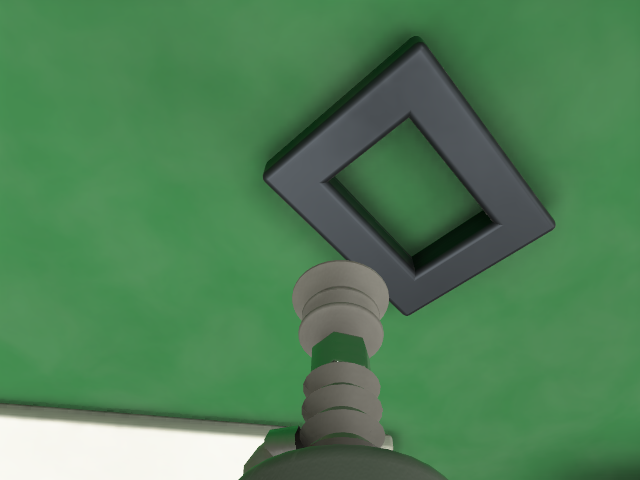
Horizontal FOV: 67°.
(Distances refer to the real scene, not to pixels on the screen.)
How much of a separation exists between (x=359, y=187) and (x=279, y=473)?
0.158 metres

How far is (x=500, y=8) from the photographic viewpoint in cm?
17.1

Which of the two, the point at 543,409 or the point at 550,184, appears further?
the point at 543,409

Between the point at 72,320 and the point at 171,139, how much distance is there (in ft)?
0.414

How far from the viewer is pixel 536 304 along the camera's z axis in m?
0.245

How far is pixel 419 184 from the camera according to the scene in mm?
210

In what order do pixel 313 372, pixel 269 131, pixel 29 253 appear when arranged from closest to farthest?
pixel 313 372, pixel 269 131, pixel 29 253

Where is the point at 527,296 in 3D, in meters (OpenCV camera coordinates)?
(0.105, 0.029, 0.243)

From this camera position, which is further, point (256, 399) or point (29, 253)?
point (256, 399)

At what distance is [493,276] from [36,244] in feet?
0.735

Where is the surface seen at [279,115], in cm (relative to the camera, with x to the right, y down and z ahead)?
(-1.6, -5.1, 19.5)

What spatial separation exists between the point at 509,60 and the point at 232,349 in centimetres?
19.7

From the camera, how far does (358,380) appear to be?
9.5 centimetres

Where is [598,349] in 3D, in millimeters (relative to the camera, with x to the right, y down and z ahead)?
(152, 60, 261)

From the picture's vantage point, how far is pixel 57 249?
0.769 feet

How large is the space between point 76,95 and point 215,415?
7.99 inches

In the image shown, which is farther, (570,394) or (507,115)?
(570,394)

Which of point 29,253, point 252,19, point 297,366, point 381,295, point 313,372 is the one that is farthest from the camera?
point 297,366

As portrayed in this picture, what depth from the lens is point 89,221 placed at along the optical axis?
0.225 metres

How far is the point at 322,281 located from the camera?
0.383 ft

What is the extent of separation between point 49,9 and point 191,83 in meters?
0.055

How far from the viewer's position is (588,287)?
238 mm

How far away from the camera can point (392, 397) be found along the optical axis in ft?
0.944
